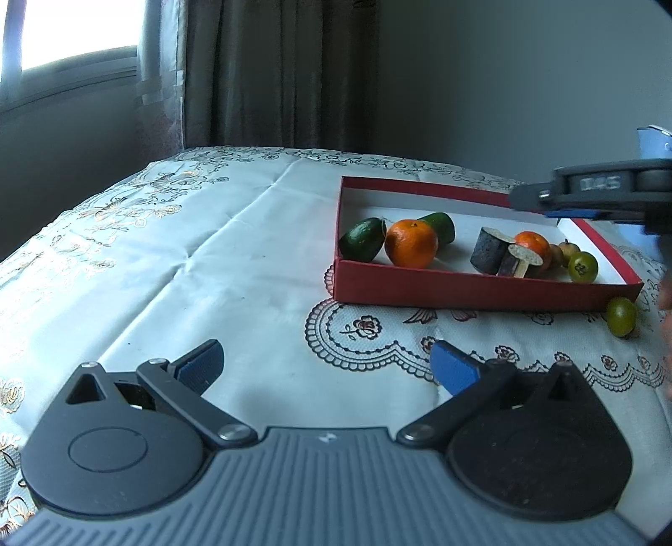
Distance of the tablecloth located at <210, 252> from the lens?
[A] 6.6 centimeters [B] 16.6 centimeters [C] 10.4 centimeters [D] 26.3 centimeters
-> D
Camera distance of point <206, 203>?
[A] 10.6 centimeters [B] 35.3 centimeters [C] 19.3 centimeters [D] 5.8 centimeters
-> B
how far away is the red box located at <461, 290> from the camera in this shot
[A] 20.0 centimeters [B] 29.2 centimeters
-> A
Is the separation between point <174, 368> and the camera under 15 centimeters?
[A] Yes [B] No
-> A
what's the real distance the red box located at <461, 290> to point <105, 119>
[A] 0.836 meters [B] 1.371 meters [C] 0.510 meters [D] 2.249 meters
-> A
